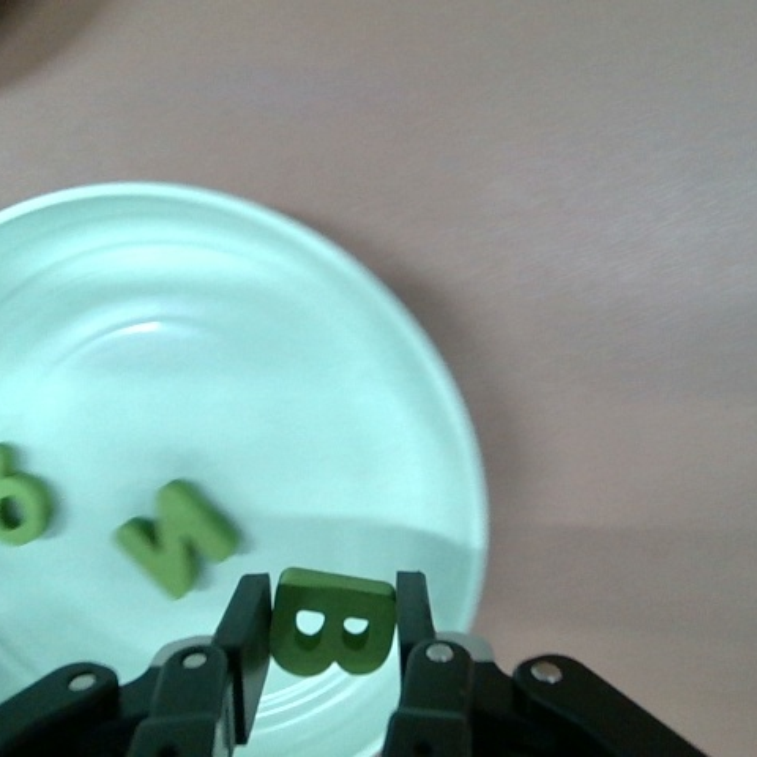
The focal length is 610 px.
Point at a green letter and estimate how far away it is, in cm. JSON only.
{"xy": [343, 598], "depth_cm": 14.5}
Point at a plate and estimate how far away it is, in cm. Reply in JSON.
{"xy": [139, 335], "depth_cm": 19.4}
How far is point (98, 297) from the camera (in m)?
0.191
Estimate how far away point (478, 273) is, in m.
0.189
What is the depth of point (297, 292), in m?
0.181
